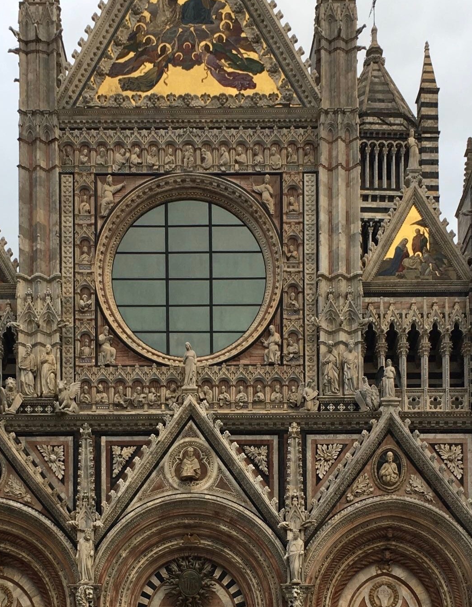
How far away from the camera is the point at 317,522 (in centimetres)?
3168

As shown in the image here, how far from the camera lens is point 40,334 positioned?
32.9m

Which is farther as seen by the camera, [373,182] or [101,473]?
[373,182]

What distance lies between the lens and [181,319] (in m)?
34.0

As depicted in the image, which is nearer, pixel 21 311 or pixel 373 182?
pixel 21 311

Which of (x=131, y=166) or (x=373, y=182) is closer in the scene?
(x=131, y=166)

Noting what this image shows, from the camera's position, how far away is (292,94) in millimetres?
34757

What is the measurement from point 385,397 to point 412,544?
2.86 m

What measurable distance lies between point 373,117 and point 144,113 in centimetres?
1956

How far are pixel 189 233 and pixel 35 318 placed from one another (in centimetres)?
375

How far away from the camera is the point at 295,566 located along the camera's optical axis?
102 feet

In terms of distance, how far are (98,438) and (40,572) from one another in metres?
2.79

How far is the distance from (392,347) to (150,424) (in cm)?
515

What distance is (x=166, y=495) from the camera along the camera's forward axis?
104 ft

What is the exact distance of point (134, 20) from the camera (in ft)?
115

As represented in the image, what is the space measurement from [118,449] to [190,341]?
111 inches

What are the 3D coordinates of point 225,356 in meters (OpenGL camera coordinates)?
(-0.21, -1.05, -33.36)

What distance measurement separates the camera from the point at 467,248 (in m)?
34.9

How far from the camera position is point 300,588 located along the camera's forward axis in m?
30.9

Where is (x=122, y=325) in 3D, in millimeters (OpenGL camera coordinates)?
(-2262, -448, -33596)

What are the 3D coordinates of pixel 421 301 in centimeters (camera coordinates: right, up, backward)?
(369, 4, -3368)
